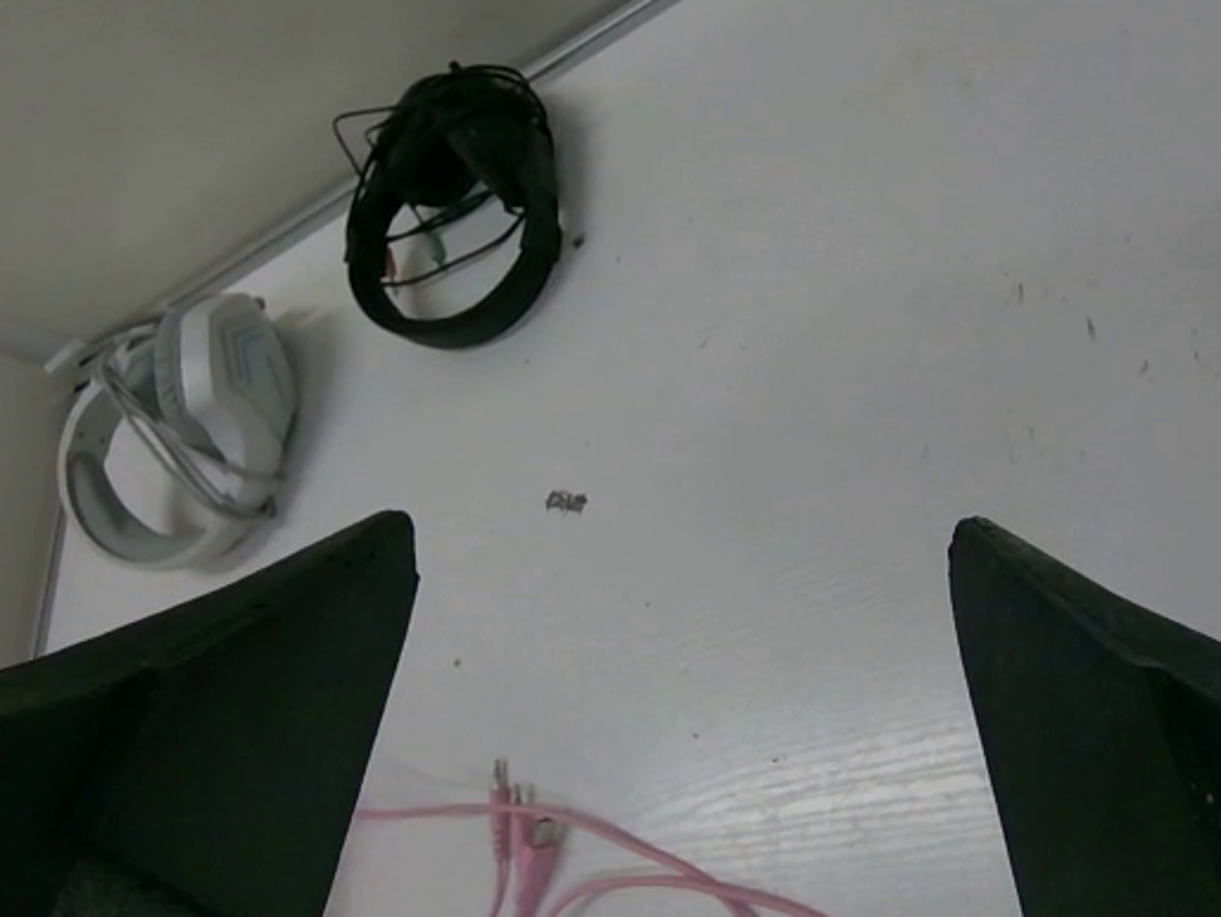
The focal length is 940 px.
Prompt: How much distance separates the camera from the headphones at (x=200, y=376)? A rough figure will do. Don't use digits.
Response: five hundred ninety-six millimetres

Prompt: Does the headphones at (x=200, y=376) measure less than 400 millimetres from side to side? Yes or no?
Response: yes

